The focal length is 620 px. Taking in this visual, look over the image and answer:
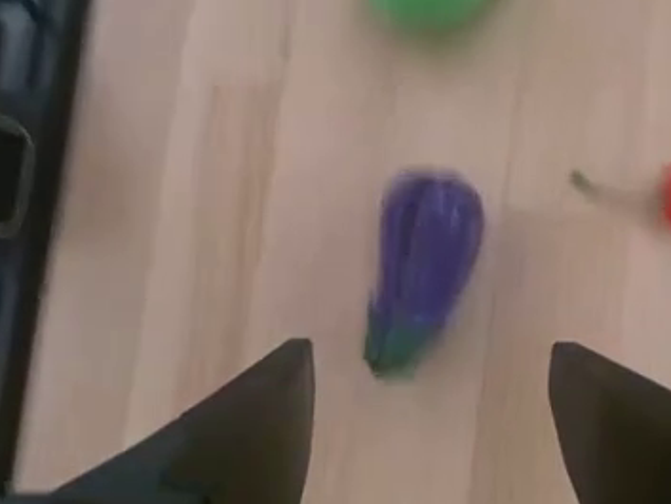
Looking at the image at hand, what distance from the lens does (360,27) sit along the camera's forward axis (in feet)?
0.83

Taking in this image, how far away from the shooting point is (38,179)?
0.27 m

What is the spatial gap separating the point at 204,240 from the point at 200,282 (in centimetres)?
1.7

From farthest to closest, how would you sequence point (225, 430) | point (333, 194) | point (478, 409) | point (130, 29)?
point (130, 29) → point (333, 194) → point (478, 409) → point (225, 430)

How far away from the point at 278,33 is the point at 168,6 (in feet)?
0.17

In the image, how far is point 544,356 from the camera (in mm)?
223

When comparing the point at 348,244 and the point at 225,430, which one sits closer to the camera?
the point at 225,430

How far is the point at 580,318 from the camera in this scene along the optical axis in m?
0.22

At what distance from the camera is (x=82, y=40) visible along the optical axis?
0.28m

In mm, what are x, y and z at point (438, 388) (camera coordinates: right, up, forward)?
(39, -52, 231)

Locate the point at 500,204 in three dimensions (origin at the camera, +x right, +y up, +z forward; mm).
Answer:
(64, 18, 233)

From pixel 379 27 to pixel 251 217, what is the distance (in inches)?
3.66

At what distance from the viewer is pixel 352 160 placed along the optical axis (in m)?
0.25

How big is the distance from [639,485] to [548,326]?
6.03 inches

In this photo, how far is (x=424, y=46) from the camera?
0.25 meters

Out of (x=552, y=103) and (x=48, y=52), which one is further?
(x=48, y=52)

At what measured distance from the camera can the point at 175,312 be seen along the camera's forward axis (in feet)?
0.85

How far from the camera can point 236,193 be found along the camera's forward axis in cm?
25.8

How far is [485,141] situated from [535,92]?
27 millimetres

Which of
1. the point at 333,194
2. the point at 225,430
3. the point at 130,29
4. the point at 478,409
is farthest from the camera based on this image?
the point at 130,29

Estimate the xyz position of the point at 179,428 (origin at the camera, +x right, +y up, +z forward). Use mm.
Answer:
(-17, -20, 69)

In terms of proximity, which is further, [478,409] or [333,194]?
[333,194]

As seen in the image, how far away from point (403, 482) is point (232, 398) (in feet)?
0.56
